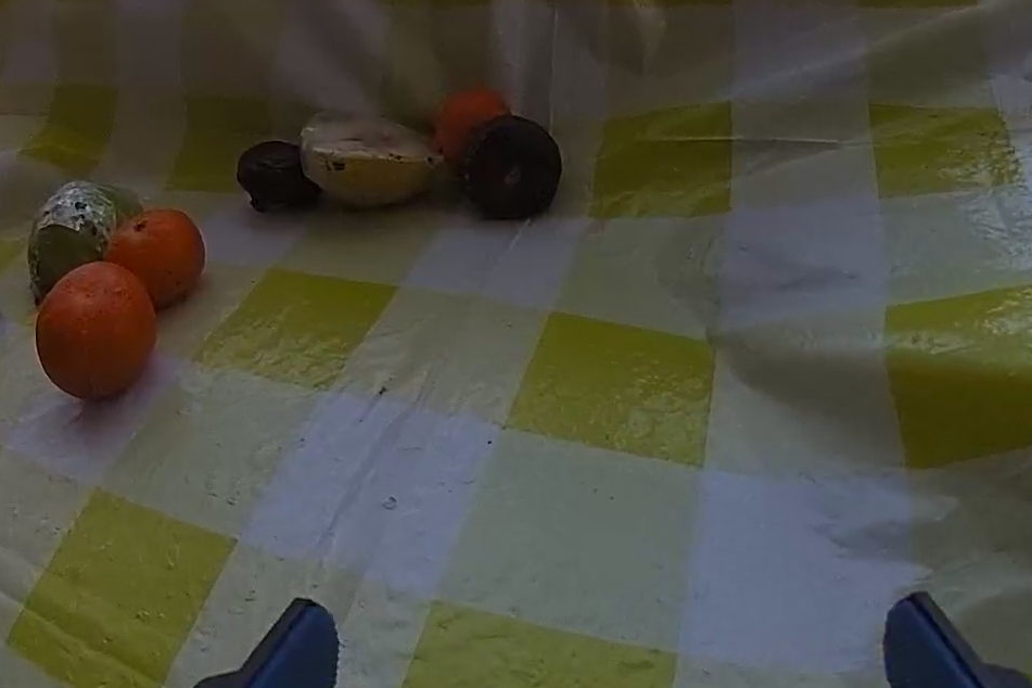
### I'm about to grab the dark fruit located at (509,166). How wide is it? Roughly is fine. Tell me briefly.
About 0.04m across.

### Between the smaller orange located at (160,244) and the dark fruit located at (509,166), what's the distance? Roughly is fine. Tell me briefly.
~0.14m

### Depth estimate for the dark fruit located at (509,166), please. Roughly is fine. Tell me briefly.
Looks like 0.25m.

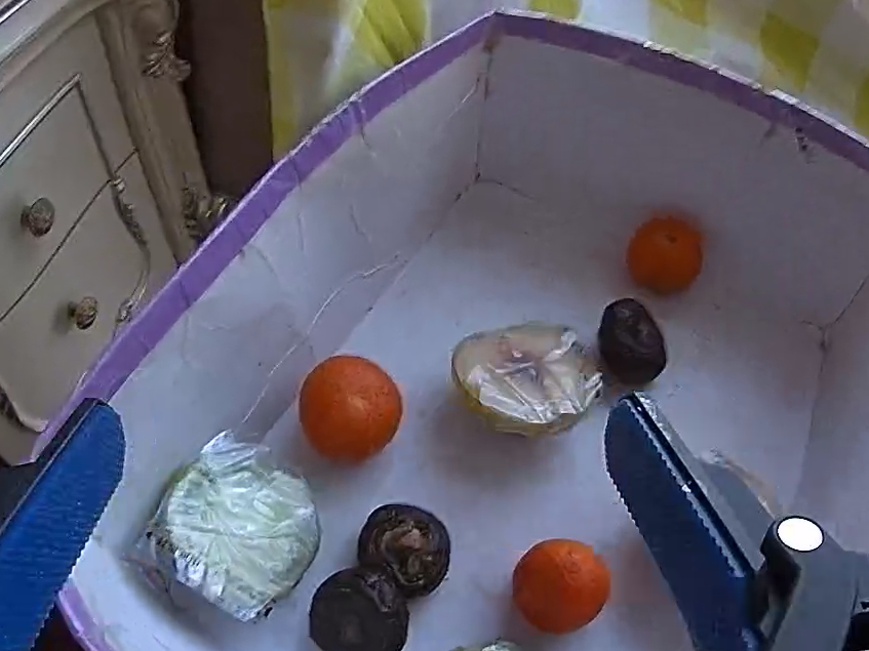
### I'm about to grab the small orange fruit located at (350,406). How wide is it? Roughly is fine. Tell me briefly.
About 0.04m across.

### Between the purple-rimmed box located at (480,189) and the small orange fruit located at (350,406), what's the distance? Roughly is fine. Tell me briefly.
~0.18m

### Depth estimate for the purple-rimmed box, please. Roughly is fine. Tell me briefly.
Looks like 0.38m.

